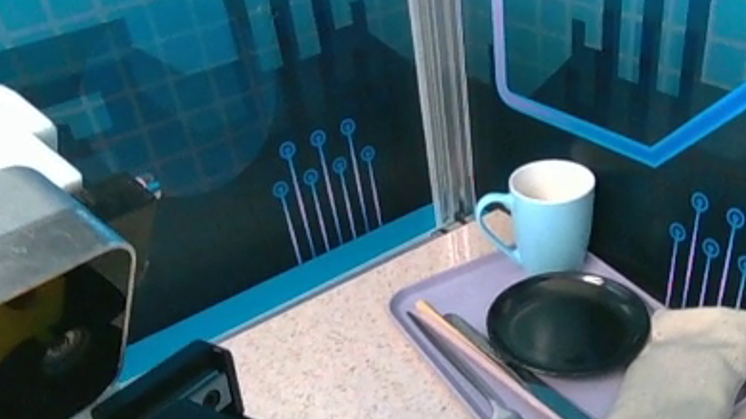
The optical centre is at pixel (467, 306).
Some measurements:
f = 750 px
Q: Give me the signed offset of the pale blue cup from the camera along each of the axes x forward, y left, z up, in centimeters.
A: (71.5, -7.1, 8.8)
